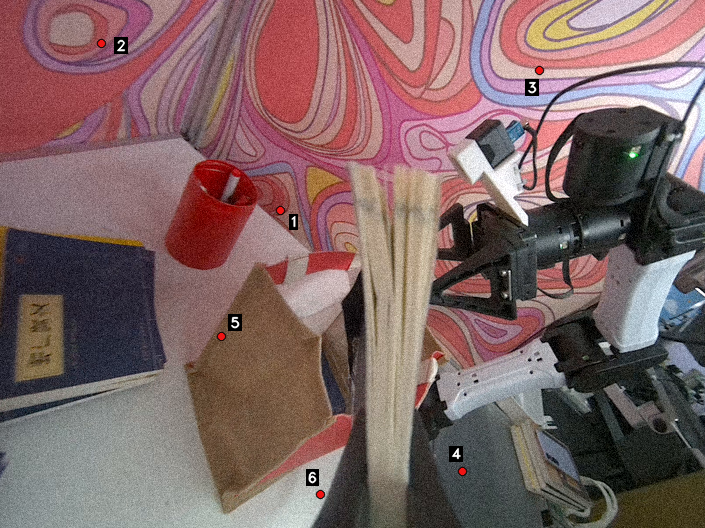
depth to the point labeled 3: 0.51m
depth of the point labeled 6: 0.45m
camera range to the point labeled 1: 0.84m
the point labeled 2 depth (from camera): 0.52m
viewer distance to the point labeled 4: 0.62m
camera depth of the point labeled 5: 0.39m
